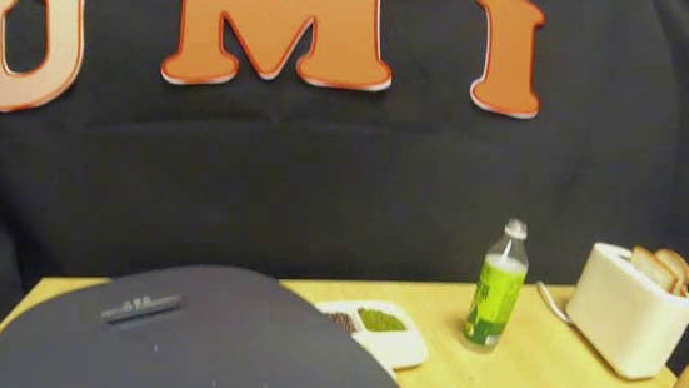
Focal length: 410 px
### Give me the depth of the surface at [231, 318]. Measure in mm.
Maybe 218 millimetres.

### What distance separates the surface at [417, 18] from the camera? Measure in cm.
It's about 62.6 centimetres away.

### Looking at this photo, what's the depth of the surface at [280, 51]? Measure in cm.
59.9 centimetres or so.

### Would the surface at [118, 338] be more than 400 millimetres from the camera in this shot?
No.

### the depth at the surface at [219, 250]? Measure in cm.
Close to 69.3 centimetres.

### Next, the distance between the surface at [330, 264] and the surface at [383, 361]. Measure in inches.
They're about 12.1 inches apart.

